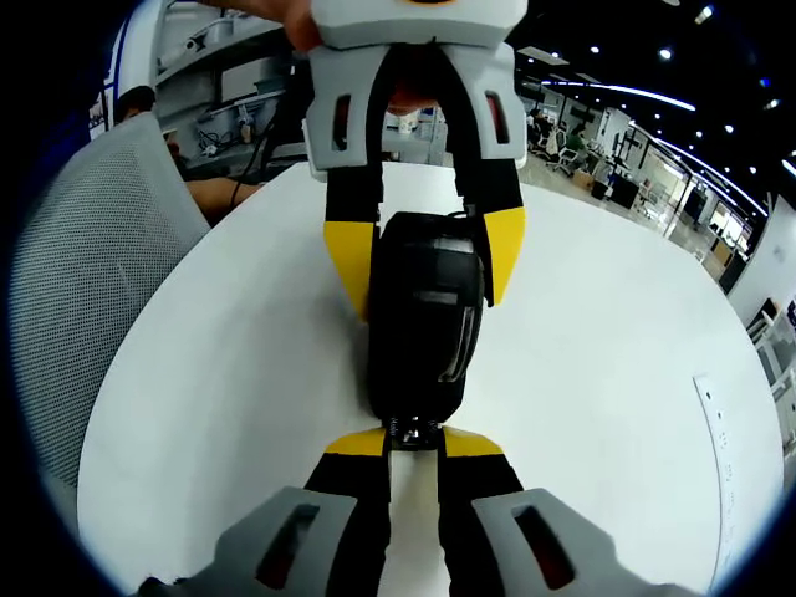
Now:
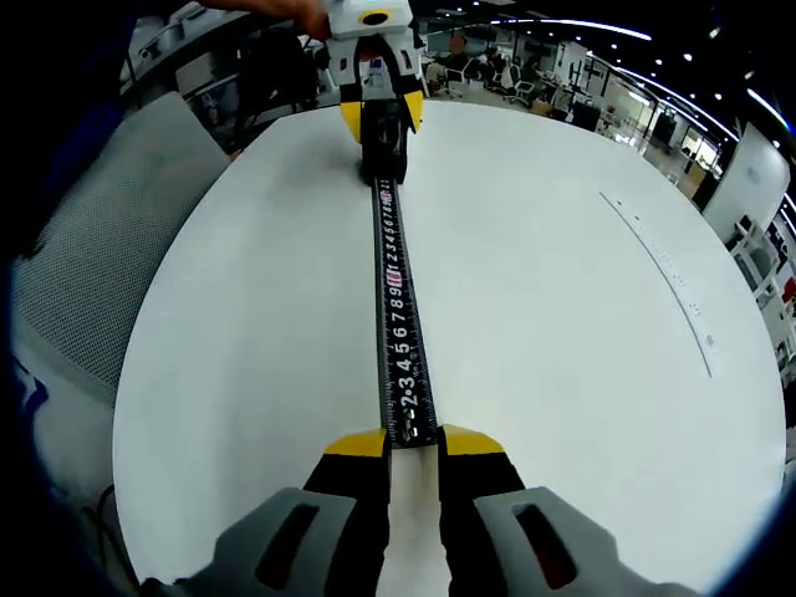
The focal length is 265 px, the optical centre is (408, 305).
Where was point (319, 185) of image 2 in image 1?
[287, 368]
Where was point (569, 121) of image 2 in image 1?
[607, 196]
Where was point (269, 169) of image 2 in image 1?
[235, 276]
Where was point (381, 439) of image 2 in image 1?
on the gripper
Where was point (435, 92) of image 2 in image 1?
hidden
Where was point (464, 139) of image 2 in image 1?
[541, 271]
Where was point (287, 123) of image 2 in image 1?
[300, 176]
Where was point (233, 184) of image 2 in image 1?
[187, 287]
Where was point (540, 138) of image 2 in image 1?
[623, 261]
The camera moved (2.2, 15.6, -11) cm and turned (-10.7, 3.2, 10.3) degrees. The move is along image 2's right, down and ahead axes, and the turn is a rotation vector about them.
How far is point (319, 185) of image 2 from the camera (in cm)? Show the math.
In image 1: (287, 368)
Lens distortion: too large to triangulate
Depth ≈ 25.8 cm
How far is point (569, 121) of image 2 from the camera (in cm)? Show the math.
In image 1: (607, 196)
Lens distortion: too large to triangulate
Depth ≈ 319.7 cm
